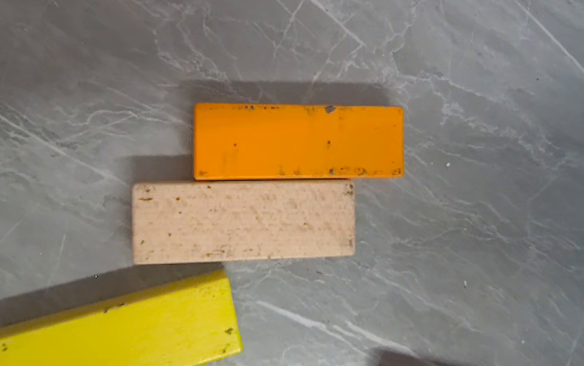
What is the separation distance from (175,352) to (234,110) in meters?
0.090

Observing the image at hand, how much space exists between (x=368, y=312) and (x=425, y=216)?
47 mm

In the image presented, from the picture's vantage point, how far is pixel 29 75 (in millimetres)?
195

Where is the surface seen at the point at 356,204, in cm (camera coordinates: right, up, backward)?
(2.8, -0.8, -22.4)

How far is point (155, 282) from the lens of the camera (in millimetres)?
211

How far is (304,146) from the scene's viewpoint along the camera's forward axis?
0.669 ft

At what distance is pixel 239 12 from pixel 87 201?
9.5 cm

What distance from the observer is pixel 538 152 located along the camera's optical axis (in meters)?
0.240

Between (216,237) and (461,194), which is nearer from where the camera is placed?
(216,237)

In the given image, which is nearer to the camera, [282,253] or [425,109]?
[282,253]

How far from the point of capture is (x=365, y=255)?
8.91 inches

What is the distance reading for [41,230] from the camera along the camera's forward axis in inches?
7.89

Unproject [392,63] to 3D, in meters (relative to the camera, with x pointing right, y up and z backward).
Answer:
(0.044, 0.050, -0.222)

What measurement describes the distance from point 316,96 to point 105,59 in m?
0.088

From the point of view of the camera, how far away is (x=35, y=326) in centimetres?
19.0

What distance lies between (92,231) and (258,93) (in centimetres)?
8.5

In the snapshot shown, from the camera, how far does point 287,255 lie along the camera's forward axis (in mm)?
206

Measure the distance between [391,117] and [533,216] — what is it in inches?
3.52

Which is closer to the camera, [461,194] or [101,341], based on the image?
[101,341]

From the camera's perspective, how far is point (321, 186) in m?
0.206

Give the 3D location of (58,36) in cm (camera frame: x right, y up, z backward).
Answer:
(-9.2, 5.4, -19.7)
